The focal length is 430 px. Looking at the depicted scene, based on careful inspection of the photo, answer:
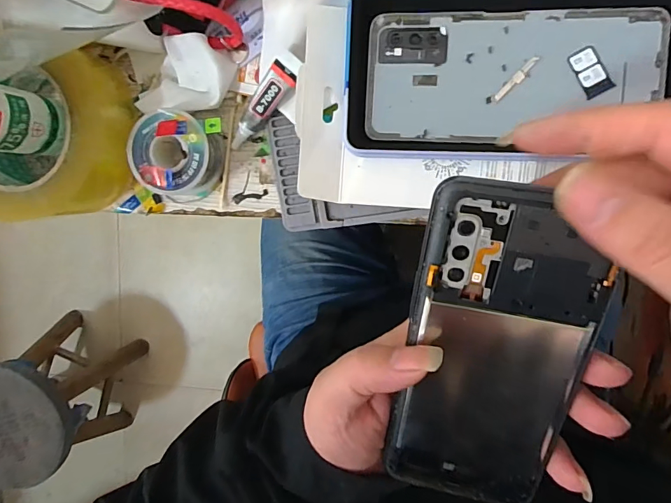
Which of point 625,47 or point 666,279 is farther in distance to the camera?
point 625,47

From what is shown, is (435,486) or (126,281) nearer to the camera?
(435,486)

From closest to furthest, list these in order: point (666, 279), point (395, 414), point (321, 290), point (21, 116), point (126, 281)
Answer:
point (666, 279) < point (395, 414) < point (21, 116) < point (321, 290) < point (126, 281)

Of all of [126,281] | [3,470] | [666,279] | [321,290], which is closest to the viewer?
[666,279]

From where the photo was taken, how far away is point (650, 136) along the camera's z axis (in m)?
0.141

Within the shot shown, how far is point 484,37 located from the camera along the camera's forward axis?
0.244m

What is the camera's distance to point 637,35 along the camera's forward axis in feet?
0.765

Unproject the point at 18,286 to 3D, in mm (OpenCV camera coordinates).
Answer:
(-927, 100, 1236)

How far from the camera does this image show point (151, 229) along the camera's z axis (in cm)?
110.6

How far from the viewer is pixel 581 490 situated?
0.198 metres

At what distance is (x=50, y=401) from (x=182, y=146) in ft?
2.814

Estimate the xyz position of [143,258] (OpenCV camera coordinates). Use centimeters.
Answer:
(-50.9, 1.8, 112.7)

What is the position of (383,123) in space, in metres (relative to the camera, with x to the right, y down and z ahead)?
(0.029, -0.077, 0.254)

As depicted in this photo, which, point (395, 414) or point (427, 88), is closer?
point (395, 414)

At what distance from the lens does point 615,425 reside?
186 mm

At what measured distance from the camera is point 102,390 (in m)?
1.092

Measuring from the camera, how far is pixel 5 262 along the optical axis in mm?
1220

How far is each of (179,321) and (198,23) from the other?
102.7 centimetres

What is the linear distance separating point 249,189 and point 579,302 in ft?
0.683

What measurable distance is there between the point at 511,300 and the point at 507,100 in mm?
129

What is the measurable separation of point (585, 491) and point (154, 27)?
13.22 inches

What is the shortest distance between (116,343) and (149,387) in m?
0.152

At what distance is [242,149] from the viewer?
0.954 ft
